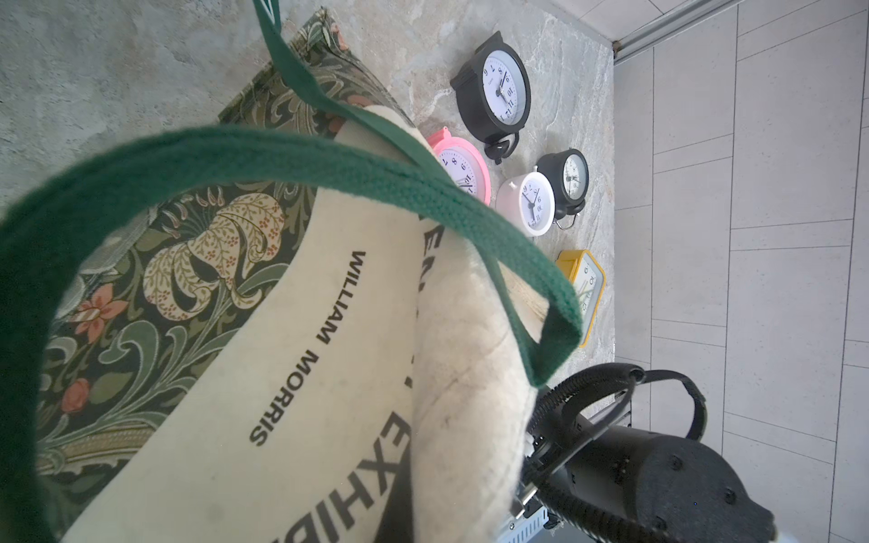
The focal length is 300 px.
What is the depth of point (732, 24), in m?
0.510
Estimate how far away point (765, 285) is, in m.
0.513
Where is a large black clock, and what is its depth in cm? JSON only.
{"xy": [490, 83], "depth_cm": 40.6}
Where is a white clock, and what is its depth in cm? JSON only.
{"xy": [526, 198], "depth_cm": 45.3}
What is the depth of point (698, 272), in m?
0.584
